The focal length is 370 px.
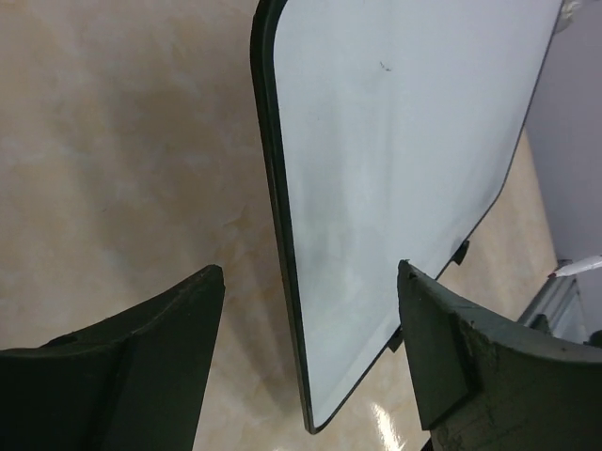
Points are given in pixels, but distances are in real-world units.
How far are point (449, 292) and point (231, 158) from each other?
0.718 feet

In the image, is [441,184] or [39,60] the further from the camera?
[441,184]

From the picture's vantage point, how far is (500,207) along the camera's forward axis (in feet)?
1.933

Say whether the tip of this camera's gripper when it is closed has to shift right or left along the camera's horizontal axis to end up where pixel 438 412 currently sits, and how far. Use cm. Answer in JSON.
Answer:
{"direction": "right", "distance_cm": 3.5}

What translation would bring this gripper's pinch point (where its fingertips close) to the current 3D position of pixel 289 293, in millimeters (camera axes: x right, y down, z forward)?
(-9, 12, 21)

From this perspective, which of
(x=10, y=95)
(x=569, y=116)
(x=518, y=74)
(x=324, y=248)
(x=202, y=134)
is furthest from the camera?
(x=569, y=116)

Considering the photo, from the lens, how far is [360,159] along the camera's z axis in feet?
0.572

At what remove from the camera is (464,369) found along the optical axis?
0.081 meters

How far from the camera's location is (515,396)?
6.0 cm

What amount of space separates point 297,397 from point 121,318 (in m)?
0.247

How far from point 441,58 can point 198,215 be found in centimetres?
18.7

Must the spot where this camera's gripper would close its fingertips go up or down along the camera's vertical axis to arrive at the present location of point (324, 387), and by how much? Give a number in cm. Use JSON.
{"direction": "down", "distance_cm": 9.3}

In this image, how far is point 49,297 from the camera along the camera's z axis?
0.205m

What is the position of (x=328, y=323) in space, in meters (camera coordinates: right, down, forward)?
(0.013, 0.057, 0.216)

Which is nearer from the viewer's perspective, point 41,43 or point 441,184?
point 41,43

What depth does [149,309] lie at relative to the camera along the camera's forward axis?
0.097 m

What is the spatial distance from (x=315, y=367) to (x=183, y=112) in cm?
20.0

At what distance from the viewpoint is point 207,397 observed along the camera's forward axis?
0.255 metres

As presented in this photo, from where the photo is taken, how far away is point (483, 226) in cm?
54.6

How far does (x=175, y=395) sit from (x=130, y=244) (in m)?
0.162

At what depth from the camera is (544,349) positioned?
6.3cm

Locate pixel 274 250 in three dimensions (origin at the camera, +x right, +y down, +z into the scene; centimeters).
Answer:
(-2.6, 2.0, 30.4)

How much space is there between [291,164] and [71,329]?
0.562ft

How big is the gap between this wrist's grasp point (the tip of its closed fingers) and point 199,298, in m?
0.047

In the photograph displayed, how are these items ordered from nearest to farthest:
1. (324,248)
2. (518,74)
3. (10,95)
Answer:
(324,248) → (10,95) → (518,74)

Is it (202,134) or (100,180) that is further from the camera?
(202,134)

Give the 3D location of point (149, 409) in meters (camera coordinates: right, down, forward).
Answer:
(-0.036, 0.042, 0.083)
